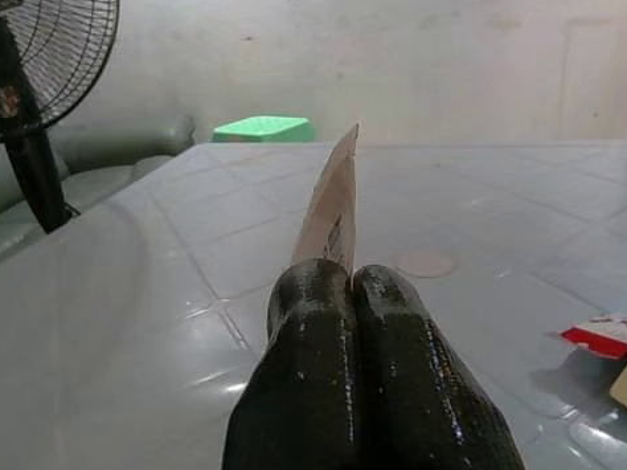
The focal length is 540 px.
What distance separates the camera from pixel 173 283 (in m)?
0.434

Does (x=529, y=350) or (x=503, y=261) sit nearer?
(x=529, y=350)

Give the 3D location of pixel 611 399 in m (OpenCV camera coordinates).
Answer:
(0.154, 0.085, 0.278)

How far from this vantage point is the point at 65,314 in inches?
15.77

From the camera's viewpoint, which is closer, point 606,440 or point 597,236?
point 606,440

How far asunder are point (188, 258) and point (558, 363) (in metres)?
0.310

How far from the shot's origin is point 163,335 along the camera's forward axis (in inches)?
14.36

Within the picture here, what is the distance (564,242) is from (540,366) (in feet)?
0.598

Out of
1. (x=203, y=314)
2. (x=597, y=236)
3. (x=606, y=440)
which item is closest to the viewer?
(x=606, y=440)

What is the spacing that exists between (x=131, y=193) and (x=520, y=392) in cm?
52.1

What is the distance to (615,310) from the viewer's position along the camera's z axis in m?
0.352

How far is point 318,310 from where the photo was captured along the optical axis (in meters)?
0.074

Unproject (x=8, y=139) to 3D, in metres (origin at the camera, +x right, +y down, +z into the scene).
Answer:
(-0.436, -0.136, 0.761)

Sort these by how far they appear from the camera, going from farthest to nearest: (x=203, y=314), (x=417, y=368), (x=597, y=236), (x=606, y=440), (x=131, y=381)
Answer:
(x=597, y=236) → (x=203, y=314) → (x=131, y=381) → (x=606, y=440) → (x=417, y=368)

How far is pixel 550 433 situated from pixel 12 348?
0.338m

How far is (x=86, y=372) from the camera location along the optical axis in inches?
12.98

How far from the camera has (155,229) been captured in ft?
1.808

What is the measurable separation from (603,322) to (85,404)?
304mm

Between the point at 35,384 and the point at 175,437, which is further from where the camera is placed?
the point at 35,384

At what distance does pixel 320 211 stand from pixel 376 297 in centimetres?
4.8

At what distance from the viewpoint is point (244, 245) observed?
1.634ft

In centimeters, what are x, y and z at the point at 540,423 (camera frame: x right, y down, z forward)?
(11.2, 9.3, 26.5)

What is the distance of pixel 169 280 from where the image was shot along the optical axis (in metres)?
0.442
